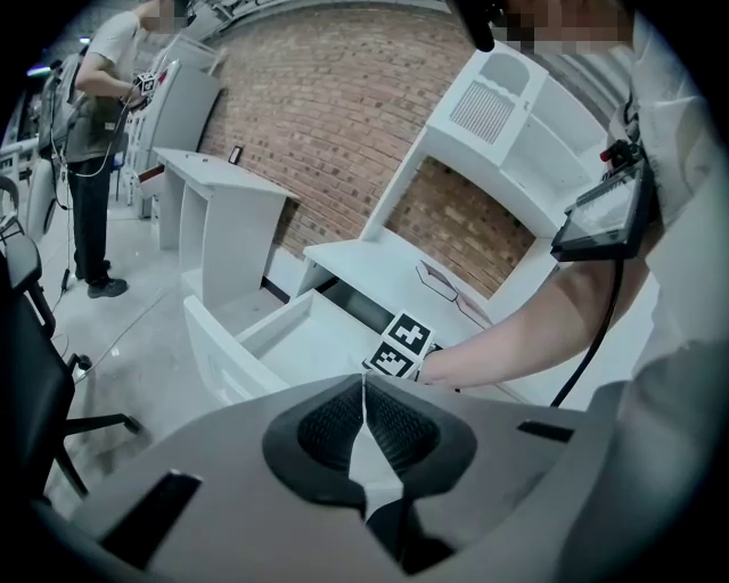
[request] Range to the point at (509, 259)? Roughly is fine.
[reply] 77cm.
[request] Tell me how far into the scene the point at (285, 166) sits, measured from the camera. Roughly is fine.
[reply] 94cm.
[request] What's the camera depth reading for the point at (305, 215)? Roughly is fine.
[reply] 102cm.
